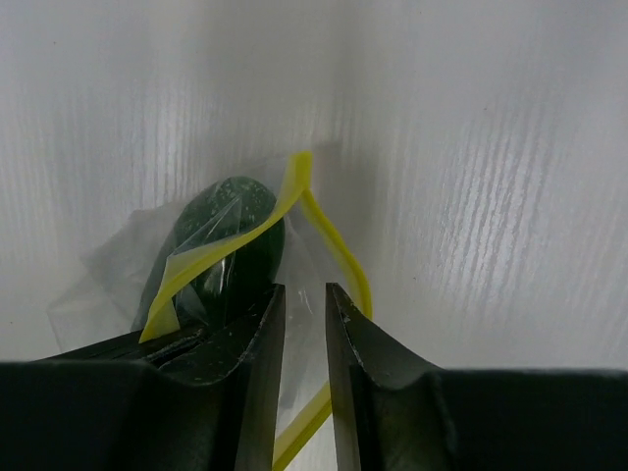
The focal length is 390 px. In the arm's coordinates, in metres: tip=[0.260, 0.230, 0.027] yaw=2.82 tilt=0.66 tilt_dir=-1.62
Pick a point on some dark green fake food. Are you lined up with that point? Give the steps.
Dark green fake food: pixel (236, 203)
Spot straight below the gripper: (310, 281)
Offset right in the image ≈ -0.023 m
Offset up in the image ≈ 0.034 m
Image right, in the arm's axes = (cos(yaw), sin(yaw)) = (cos(2.82), sin(2.82)) = (-0.949, 0.316)
Image up, in the arm's axes = (-sin(yaw), cos(yaw)) = (-0.316, -0.949)
Move = offset right × image right + offset up × image up = -0.023 × (-0.949, 0.316) + 0.034 × (-0.316, -0.949) = (0.011, -0.040) m
New position = tip + move = (0.260, 0.230) + (0.011, -0.040) = (0.271, 0.190) m
Length of the move = √(0.011² + (-0.040)²) = 0.041 m
Lined up (within 0.02 m)? 0.041 ≥ 0.02, so no
